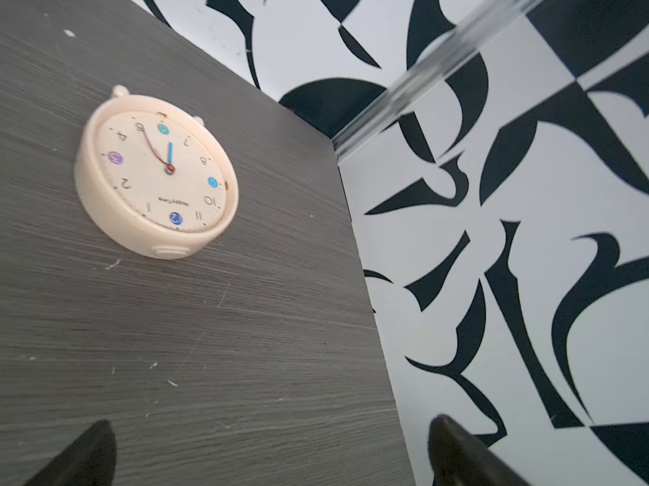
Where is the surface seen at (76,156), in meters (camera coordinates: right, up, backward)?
(-0.175, 0.058, -0.205)

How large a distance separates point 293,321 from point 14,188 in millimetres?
234

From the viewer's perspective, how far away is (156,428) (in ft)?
0.608

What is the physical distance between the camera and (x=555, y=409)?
361 mm

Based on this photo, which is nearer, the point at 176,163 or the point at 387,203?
the point at 176,163

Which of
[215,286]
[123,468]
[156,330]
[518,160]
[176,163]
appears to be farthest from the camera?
[518,160]

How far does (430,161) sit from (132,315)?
1.482 feet

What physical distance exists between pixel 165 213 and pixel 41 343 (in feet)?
0.332

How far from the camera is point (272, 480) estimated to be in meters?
0.229

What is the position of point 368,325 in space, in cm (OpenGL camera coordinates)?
(5.1, -9.5, -40.3)

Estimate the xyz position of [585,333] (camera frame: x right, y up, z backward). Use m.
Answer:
(0.256, -0.085, -0.358)

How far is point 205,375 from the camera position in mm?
221

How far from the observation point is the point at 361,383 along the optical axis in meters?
0.348

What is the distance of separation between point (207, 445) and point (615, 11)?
549 mm

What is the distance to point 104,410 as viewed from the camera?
168 mm

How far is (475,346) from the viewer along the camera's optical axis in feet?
1.389

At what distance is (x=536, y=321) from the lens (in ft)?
1.271

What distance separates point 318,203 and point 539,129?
0.272m

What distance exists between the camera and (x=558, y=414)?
358 millimetres

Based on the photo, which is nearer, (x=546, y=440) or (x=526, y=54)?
(x=546, y=440)

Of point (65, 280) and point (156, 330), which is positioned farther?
point (156, 330)

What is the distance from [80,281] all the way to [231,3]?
367 millimetres

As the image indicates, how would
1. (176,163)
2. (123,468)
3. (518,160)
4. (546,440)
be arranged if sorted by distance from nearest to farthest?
(123,468) < (176,163) < (546,440) < (518,160)
